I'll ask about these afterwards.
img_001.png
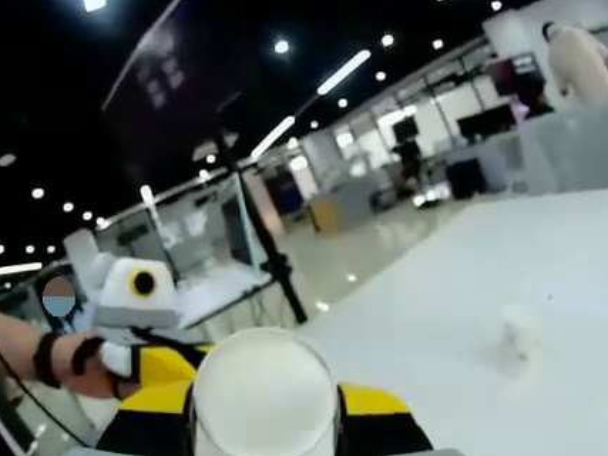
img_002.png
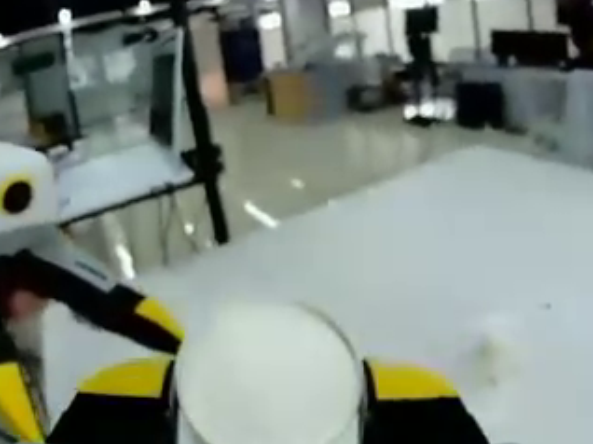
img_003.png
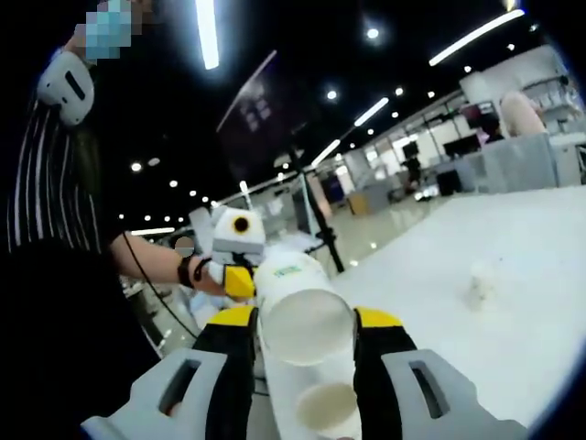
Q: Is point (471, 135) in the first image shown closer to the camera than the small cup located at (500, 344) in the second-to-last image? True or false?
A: false
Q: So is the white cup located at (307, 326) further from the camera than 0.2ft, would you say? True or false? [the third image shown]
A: true
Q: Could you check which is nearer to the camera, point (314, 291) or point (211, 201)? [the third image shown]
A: point (314, 291)
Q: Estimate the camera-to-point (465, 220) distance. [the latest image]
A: 1.9ft
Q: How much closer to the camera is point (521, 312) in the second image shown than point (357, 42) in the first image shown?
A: 10.8ft
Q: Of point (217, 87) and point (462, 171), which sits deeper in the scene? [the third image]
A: point (462, 171)
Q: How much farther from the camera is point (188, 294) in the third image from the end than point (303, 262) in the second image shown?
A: 0.8ft
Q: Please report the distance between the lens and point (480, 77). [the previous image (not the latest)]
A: 12.8ft
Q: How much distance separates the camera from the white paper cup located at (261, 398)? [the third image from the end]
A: 0.3ft
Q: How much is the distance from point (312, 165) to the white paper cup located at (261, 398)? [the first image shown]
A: 17.8ft
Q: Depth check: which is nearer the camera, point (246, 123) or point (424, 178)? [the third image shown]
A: point (246, 123)
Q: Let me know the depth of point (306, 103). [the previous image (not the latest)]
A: 16.2ft
